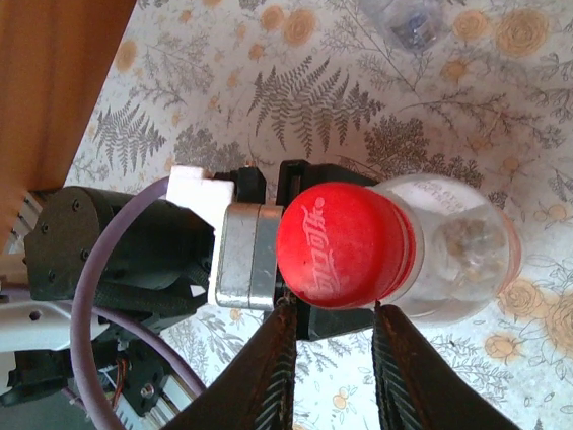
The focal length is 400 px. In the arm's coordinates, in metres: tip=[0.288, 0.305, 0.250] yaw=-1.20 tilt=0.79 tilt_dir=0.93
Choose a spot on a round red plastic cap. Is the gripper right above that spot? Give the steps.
Round red plastic cap: at (345, 245)
Going straight down, the gripper lands at: (480, 282)
Error right in the image ≈ 0.009 m, ignoring height (the point only appears left of the landing spot because of the viewpoint)
Error up in the image ≈ 0.019 m
Image right, in the arm's axes = (cos(yaw), sin(yaw)) = (cos(-1.20), sin(-1.20)) = (0.362, -0.932)
Image up, in the arm's axes = (-sin(yaw), cos(yaw)) = (0.932, 0.362)
Move = error right · image right + error up · image up = 0.009 · (0.362, -0.932) + 0.019 · (0.932, 0.362) = (0.021, -0.002) m
New position = tip + move = (0.288, 0.305) + (0.021, -0.002) = (0.309, 0.303) m
Distance to move = √(0.021² + (-0.002)²) = 0.021 m
Lined up (within 0.02 m)? 0.021 ≥ 0.02, so no
